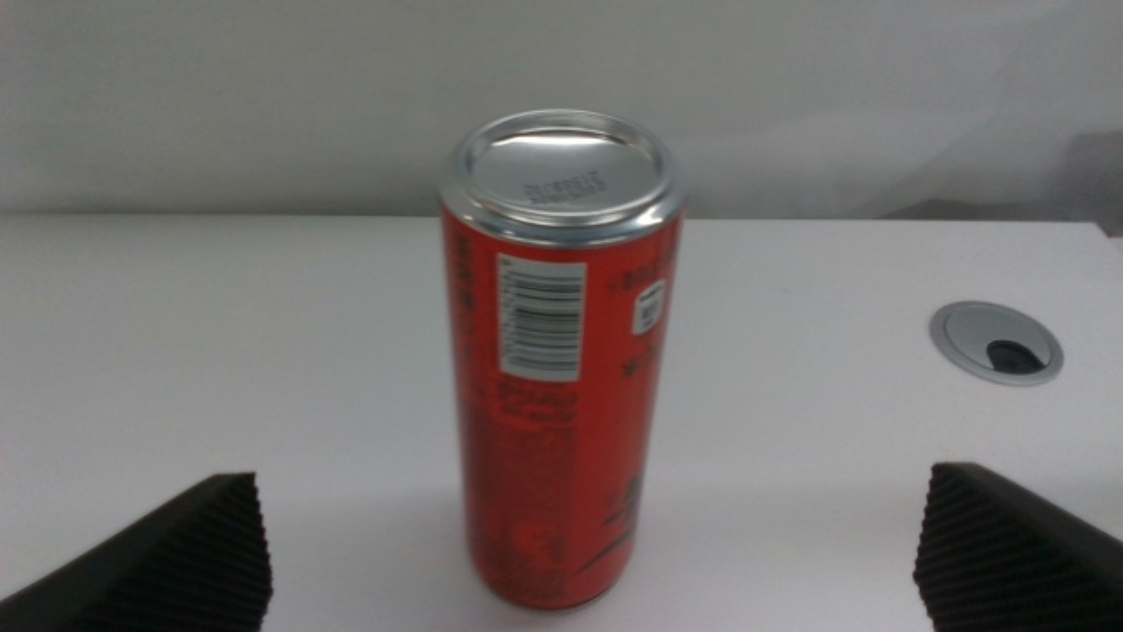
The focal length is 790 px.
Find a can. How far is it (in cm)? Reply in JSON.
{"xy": [564, 193], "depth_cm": 15.9}
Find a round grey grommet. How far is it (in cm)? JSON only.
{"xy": [995, 343], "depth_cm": 34.5}
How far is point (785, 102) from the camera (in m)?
0.421
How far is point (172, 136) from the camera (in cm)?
39.9
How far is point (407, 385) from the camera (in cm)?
32.1
